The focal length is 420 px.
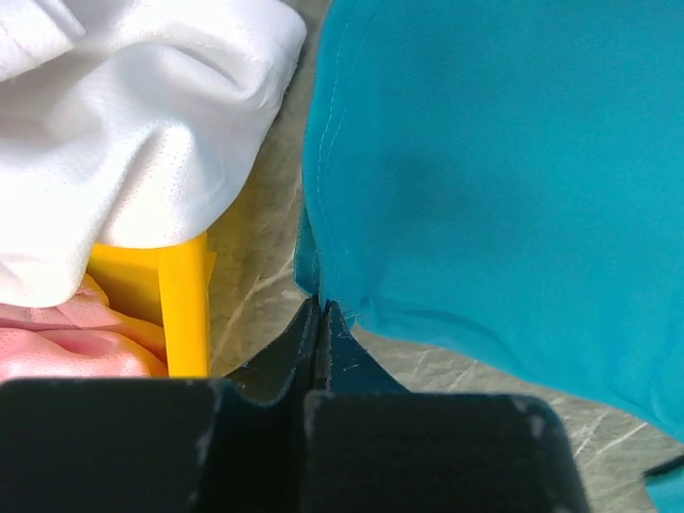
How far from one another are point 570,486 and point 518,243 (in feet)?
0.586

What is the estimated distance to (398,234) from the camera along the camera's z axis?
18.7 cm

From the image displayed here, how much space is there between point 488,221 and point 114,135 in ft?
0.492

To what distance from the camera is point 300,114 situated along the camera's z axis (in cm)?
15.6

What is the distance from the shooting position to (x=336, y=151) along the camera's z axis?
0.166 meters

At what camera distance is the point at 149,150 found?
0.311ft

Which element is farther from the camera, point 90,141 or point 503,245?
point 503,245

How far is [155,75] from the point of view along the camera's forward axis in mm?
109

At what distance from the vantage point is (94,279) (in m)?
0.173

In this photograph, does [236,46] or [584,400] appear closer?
[236,46]

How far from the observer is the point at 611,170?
17.6 centimetres

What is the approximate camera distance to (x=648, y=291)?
0.210 metres

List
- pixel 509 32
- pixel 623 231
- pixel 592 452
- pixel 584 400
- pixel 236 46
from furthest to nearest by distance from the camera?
pixel 592 452 → pixel 584 400 → pixel 623 231 → pixel 509 32 → pixel 236 46

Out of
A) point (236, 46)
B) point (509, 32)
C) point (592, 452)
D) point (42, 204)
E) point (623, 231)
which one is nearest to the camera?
point (42, 204)

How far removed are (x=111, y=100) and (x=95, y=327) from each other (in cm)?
10.4

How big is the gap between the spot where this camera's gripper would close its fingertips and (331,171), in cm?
5.7

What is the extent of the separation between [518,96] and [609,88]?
0.034 meters

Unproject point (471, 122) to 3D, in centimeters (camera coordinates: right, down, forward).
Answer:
(5.1, -5.4, 16.3)

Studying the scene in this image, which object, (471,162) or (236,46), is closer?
(236,46)

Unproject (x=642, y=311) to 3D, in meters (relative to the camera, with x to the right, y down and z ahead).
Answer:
(0.158, 0.027, 0.216)

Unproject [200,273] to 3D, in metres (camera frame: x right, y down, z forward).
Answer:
(-0.040, 0.004, 0.118)

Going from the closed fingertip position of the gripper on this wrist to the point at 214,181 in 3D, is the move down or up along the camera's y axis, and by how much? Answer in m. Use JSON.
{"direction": "up", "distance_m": 0.039}

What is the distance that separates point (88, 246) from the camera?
96 millimetres

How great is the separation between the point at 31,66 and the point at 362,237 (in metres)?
0.126

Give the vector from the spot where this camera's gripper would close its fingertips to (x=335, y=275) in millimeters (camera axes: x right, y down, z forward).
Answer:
(4, -11, 36)

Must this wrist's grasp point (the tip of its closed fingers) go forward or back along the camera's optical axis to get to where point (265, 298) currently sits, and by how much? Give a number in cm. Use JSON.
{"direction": "forward", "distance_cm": 5.0}

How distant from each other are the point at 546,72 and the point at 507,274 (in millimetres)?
91
